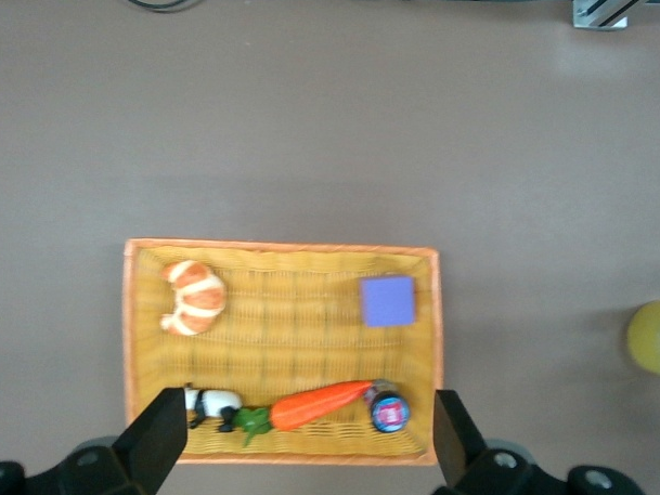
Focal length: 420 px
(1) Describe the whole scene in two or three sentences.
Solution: A rectangular woven basket sits between two black gripper fingers, seen from above. Inside it are a croissant, a blue-purple block, a carrot with a green top, a small black-and-white toy and a small dark container with a blue and pink lid. A yellow rounded object is partly visible at the right edge.
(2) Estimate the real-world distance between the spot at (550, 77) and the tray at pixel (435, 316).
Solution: 15.7 inches
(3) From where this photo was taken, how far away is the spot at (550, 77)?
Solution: 24.3 inches
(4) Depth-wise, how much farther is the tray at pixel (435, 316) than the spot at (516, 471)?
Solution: 17.3 inches
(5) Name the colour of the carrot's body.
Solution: The carrot's body is orange.
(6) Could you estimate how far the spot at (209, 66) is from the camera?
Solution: 23.4 inches
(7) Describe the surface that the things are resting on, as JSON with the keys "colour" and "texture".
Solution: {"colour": "grey", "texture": "smooth"}
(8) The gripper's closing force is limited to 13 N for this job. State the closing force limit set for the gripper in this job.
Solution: The gripper's closing force limit is 13 N.
